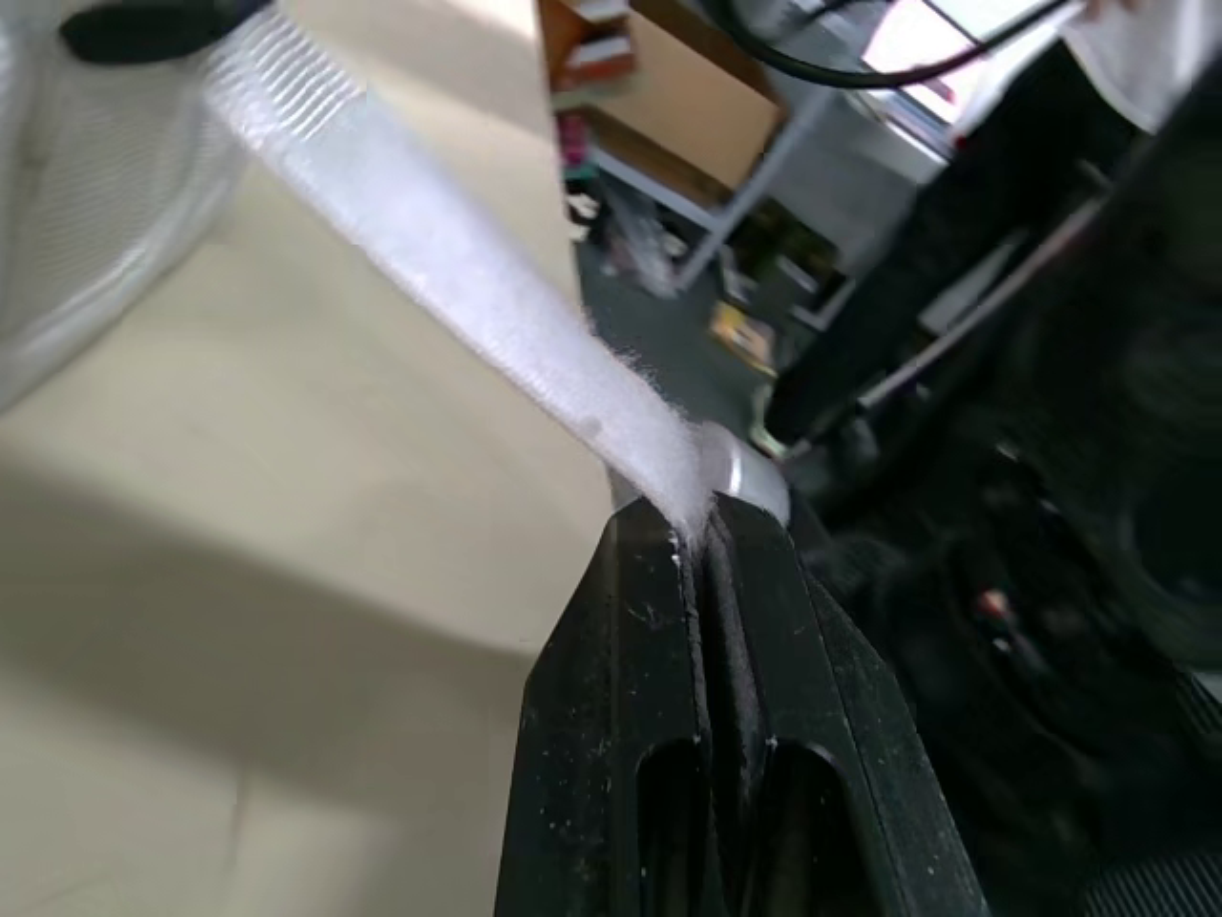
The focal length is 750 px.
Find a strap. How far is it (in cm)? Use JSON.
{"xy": [440, 249], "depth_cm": 7.4}
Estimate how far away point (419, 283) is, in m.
0.073
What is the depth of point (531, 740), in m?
0.062
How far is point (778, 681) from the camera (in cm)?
6.3
